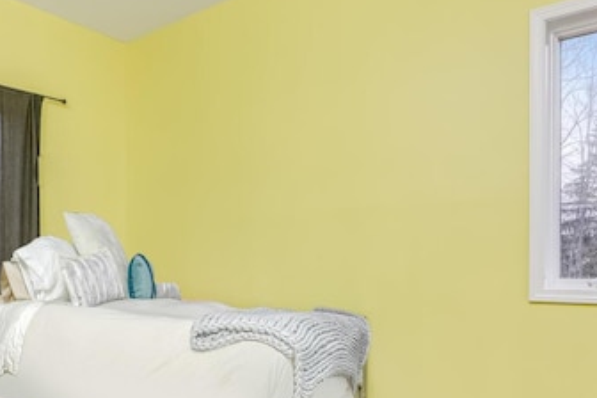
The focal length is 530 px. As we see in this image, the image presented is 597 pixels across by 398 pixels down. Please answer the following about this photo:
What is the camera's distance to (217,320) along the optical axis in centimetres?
198

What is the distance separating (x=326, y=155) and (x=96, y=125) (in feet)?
6.33

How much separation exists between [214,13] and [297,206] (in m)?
1.48

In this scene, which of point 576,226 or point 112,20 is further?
point 112,20

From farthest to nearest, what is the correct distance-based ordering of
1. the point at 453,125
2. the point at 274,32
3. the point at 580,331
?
1. the point at 274,32
2. the point at 453,125
3. the point at 580,331

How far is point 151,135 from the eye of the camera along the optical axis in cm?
386

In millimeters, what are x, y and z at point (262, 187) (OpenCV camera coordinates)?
(-223, -58, 3164)

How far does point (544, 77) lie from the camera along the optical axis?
235 centimetres

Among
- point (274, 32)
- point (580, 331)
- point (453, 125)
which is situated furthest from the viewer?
point (274, 32)

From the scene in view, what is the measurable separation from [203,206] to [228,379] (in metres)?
1.75

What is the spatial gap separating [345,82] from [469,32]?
2.13 ft

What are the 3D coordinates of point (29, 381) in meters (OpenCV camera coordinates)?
(-1.32, 0.89, 2.42)

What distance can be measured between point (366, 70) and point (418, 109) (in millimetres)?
373

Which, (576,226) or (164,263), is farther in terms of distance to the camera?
(164,263)

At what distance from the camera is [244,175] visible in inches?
128

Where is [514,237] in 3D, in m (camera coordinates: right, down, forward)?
(0.92, 0.17, 2.32)

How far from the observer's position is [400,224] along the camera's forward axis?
8.61ft

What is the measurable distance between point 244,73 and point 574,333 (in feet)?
7.49

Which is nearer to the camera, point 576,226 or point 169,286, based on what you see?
point 576,226

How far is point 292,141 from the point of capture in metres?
3.06

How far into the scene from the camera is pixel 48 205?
3527mm

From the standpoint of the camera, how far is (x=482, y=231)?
7.86ft

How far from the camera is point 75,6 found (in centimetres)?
358
